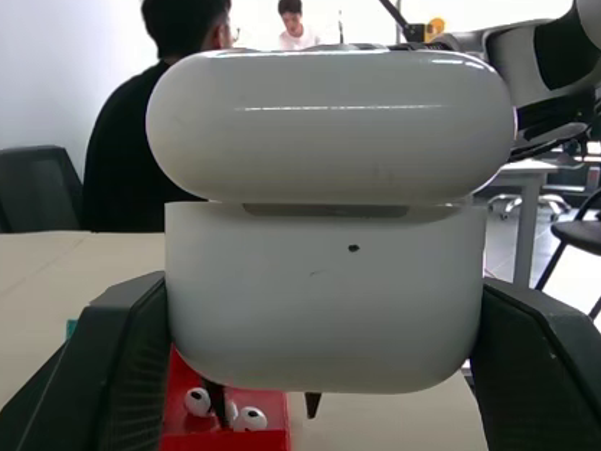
How far away does the point at (58,358) sit from the point where this was shot, in metres?
0.069 m.

How far away does the point at (454,322) sit from the point where this was shot, in metres?
0.085 m.

How far away does the point at (425,237) sit from the point where this was shot, in metres?
0.084 m.

How far away does the point at (320,345) sit from the point where this was shot, in metres?
0.085 m.

How far away does the point at (309,339) sit from the point where this was shot, in metres?
0.085 m.

How far away does the point at (418,239) sit from the point where this was shot, in metres?
0.084 m.

What's the distance from my viewpoint to the point at (428,146), in metres?
0.078 m.

